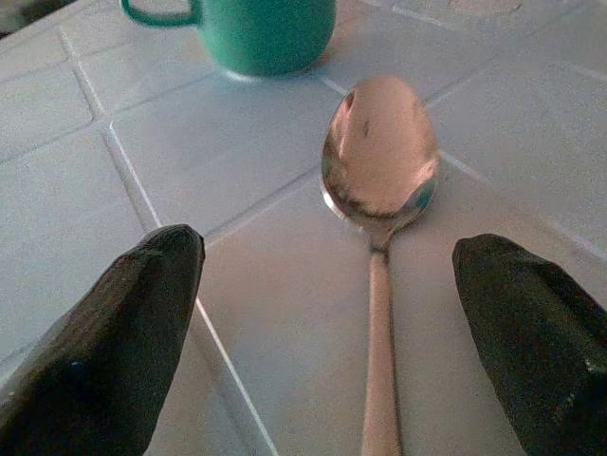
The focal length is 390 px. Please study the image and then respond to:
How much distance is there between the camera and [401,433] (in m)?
0.085

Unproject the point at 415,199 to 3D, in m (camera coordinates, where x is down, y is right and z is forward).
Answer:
(-0.008, 0.036, 0.122)

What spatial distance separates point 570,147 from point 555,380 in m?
0.122

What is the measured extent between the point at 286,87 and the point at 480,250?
14.2 centimetres

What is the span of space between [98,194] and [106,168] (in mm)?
17

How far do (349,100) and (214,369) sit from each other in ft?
0.321

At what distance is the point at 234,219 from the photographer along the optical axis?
5.38 inches

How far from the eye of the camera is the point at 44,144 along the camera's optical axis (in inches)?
7.16

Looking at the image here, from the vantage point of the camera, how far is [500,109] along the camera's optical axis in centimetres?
17.2

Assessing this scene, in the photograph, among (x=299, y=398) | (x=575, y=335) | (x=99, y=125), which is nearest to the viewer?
(x=575, y=335)

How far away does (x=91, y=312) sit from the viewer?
6.3 centimetres

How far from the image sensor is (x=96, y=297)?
2.59 inches

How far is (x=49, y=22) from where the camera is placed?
1.055 ft

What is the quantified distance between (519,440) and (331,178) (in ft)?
0.283

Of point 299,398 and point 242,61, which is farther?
point 242,61

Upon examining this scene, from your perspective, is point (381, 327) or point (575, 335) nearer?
point (575, 335)

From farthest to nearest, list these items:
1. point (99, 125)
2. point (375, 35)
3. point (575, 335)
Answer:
point (375, 35) > point (99, 125) > point (575, 335)

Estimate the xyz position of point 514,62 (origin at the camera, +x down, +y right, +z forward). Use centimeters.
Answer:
(-8.6, 11.3, 20.2)

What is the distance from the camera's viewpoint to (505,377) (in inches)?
3.01

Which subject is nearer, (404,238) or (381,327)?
(381,327)

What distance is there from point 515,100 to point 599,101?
0.116 feet

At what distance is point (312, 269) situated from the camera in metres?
0.119

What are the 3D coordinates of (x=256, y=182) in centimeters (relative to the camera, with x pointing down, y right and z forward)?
(-1.6, -1.7, 15.0)
